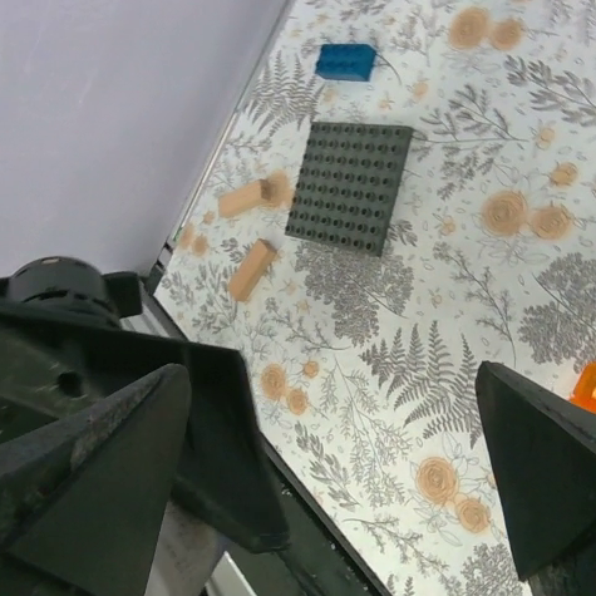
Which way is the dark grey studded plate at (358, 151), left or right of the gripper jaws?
right

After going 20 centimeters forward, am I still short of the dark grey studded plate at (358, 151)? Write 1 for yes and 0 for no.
1

